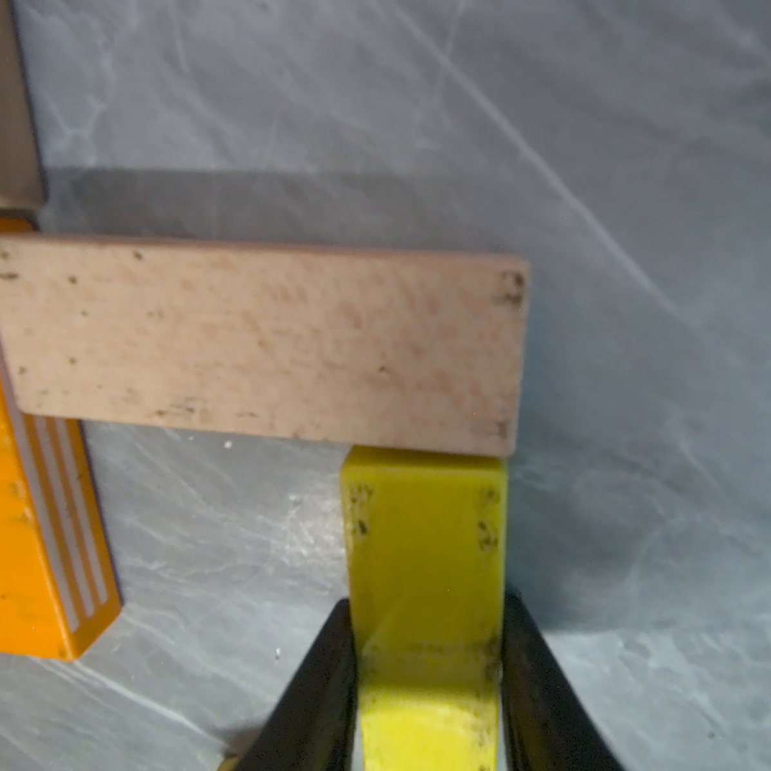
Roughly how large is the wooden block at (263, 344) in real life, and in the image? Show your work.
Physical size ≈ 8.8 cm
Edge pixels: (0, 332), (522, 356)
Size in the image = √((522 - 0)² + (356 - 332)²) = 523 px
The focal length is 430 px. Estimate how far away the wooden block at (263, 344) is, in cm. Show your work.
Distance from the camera = focal length · physical size / size in the image = 430 · 8.8 / 523 = 7.2 cm
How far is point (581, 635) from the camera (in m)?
0.096
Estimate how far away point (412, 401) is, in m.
0.070
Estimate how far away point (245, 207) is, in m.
0.078
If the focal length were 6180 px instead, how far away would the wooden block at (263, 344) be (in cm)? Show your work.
Distance from the camera = focal length · physical size / size in the image = 6180 · 8.8 / 523 = 104.0 cm
